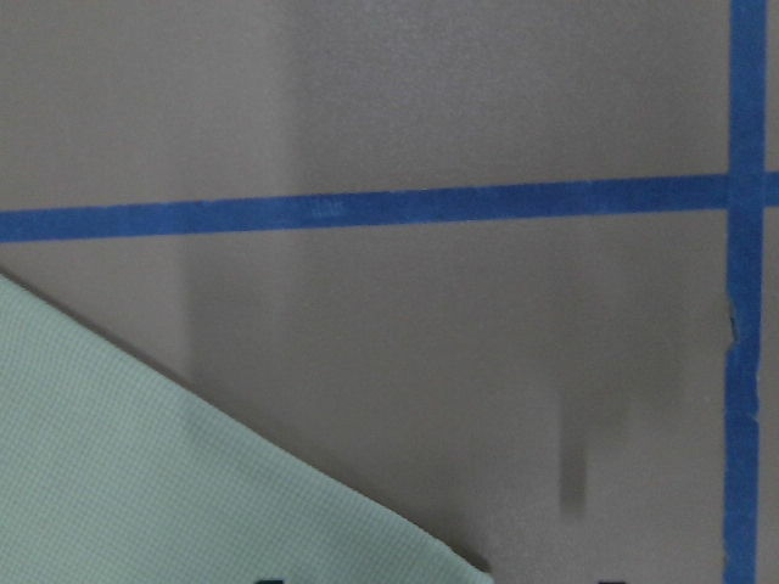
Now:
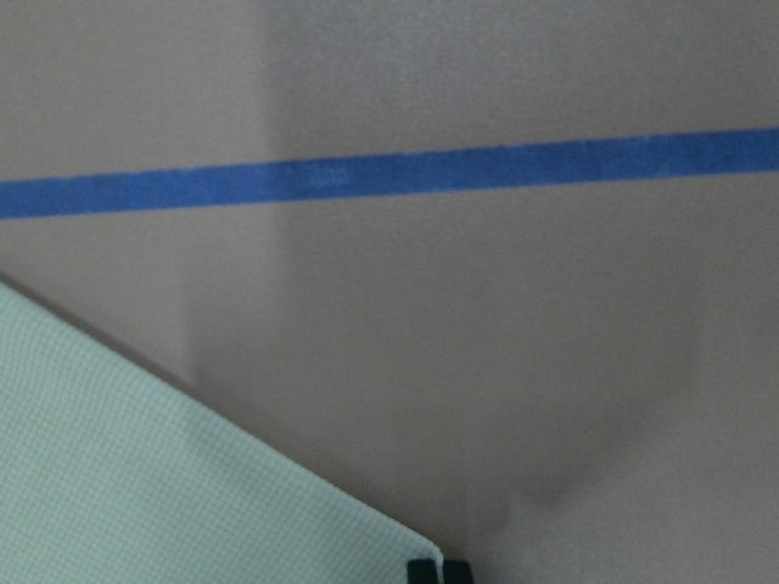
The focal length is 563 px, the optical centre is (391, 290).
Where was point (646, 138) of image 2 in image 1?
[589, 182]
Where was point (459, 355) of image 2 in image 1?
[435, 361]
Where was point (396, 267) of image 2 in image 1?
[382, 285]
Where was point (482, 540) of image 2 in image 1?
[454, 525]
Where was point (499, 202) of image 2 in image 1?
[469, 233]
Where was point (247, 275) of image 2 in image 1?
[256, 291]
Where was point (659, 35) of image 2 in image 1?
[597, 101]
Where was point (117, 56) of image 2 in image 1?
[154, 107]
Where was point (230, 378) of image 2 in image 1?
[238, 380]
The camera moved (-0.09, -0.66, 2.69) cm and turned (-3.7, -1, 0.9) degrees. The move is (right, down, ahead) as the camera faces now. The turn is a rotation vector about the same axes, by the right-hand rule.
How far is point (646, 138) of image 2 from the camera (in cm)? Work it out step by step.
In image 1: (589, 182)
Lens distortion: small
Without the rotation = (589, 182) rotated by (3.7, 1, -0.9) degrees = (601, 140)
Shift in x = 601 - 646 = -45 px
Pixels from centre = 601 - 391 = 210 px
Depth = (focal length * move right - pixels from centre * move ahead) / shift = (563 * (-0.09) - 210 * 2.69) / (-45) = (-50.67 - 564.9) / (-45) = -615.57 / (-45) = 13.7 cm
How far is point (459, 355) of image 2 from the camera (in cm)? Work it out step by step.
In image 1: (435, 361)
Lens distortion: small
Without the rotation = (435, 361) rotated by (3.7, 1, -0.9) degrees = (445, 324)
Shift in y = 324 - 355 = -31 px
Pixels from centre = 324 - 290 = 34 px
Depth = (focal length * move down - pixels from centre * move ahead) / shift = (563 * (-0.66) - 34 * 2.69) / (-31) = (-371.58 - 91.46) / (-31) = -463.04 / (-31) = 14.9 cm
